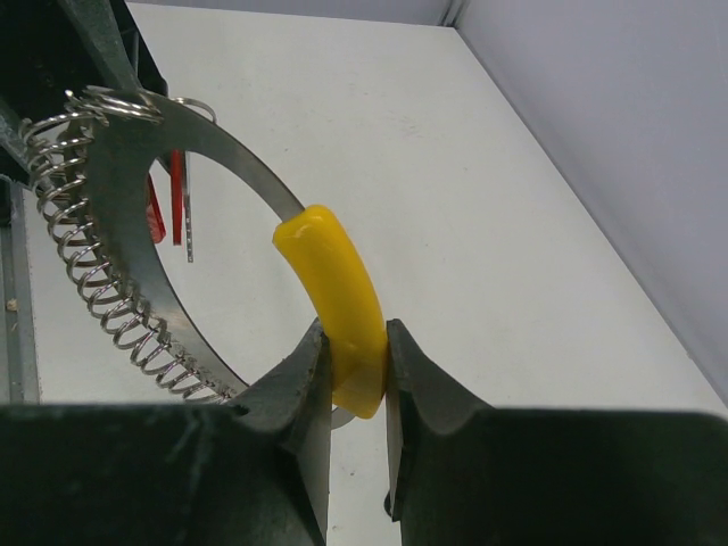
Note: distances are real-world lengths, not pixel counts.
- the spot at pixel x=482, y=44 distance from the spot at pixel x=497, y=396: 67.9 centimetres
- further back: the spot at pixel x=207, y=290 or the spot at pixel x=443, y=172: the spot at pixel x=443, y=172
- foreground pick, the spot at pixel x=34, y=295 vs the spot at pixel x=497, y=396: the spot at pixel x=34, y=295
